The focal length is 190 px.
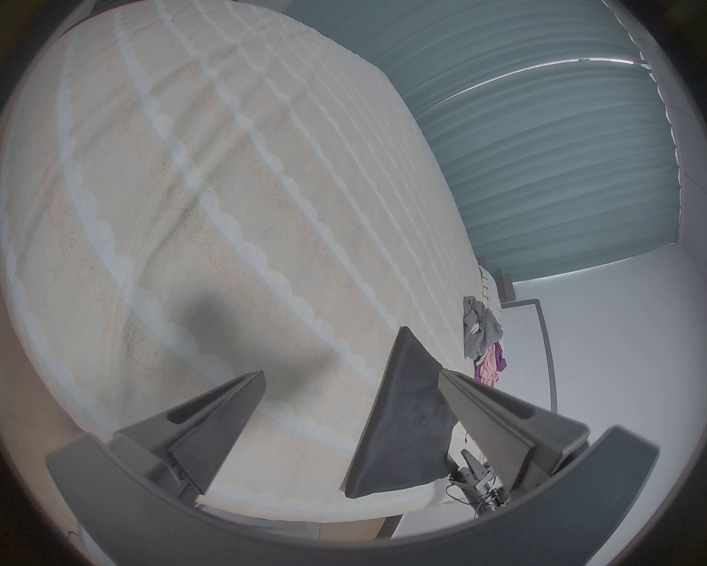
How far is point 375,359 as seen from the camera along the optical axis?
216mm

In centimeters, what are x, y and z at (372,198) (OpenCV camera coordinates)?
(3.0, -13.0, 27.7)

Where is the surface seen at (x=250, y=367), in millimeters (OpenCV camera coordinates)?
(-71, 59, 117)

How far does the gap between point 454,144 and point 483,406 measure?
161.7 cm

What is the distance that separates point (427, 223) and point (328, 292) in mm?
383

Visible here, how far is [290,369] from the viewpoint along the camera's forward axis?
5.48 inches

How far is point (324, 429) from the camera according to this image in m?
0.147

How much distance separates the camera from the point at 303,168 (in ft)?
0.602

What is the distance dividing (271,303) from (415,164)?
1.998 feet

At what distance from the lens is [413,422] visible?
0.753ft

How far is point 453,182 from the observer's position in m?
1.276

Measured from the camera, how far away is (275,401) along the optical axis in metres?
0.124

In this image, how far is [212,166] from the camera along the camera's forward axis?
113mm

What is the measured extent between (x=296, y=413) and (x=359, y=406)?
77 millimetres

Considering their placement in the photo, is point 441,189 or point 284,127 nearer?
point 284,127

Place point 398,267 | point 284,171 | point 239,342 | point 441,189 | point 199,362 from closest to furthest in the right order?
point 199,362
point 239,342
point 284,171
point 398,267
point 441,189

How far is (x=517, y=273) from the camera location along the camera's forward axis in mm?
1514

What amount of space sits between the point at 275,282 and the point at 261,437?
11.8 cm

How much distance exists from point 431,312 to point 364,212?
242mm

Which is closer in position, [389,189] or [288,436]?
[288,436]

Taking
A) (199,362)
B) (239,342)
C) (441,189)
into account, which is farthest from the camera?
(441,189)

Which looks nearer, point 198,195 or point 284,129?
point 198,195

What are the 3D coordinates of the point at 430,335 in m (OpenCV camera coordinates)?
(0.151, 0.101, 0.350)
